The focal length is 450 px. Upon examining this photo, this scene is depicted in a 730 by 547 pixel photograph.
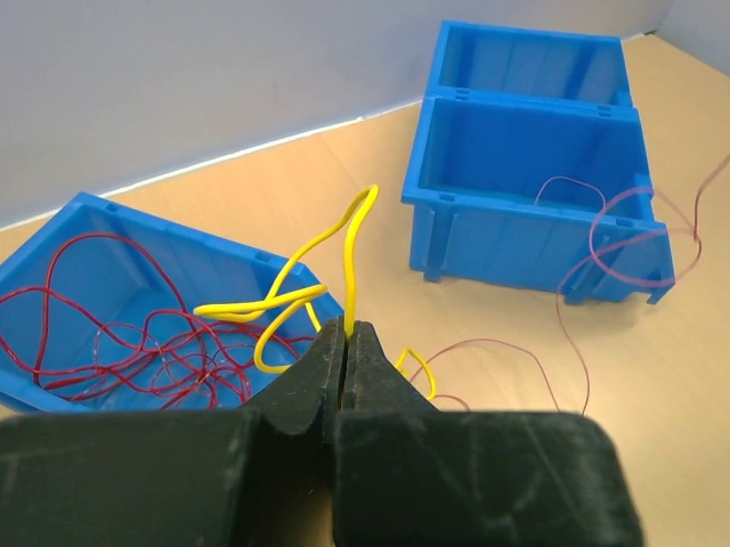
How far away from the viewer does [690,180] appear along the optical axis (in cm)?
52.4

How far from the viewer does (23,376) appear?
331 mm

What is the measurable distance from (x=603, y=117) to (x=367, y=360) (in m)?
0.416

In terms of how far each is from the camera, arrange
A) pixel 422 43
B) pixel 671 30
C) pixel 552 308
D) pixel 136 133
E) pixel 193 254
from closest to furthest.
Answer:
pixel 193 254 < pixel 552 308 < pixel 136 133 < pixel 422 43 < pixel 671 30

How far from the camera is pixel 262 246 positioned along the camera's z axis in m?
0.466

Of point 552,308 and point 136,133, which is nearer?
point 552,308

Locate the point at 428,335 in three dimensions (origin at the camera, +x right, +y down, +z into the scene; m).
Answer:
(0.054, 0.051, 0.406)

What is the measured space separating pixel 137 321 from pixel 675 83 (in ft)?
2.539

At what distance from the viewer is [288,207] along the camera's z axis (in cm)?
49.9

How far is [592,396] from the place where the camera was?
37.1 cm

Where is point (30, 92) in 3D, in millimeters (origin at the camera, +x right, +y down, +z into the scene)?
(-314, -174, 410)

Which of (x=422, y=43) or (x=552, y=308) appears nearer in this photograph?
(x=552, y=308)

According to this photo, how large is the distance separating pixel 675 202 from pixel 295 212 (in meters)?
0.431

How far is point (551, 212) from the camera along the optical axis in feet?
1.115

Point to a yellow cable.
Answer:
(350, 239)

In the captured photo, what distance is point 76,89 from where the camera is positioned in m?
0.425

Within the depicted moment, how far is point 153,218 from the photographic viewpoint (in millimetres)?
340

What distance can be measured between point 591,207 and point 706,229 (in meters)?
0.123
